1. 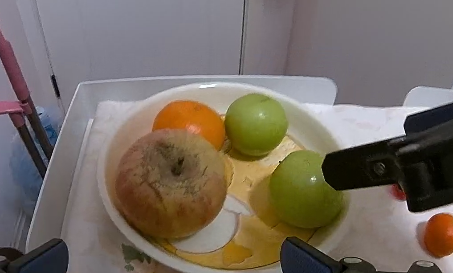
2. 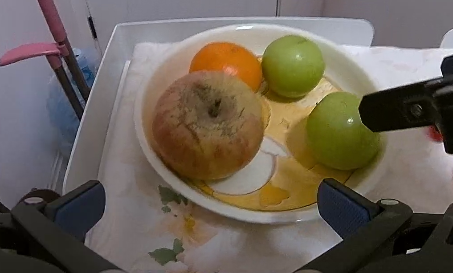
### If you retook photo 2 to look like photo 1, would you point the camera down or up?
up

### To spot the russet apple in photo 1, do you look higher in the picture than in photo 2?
no

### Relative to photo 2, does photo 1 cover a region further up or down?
up

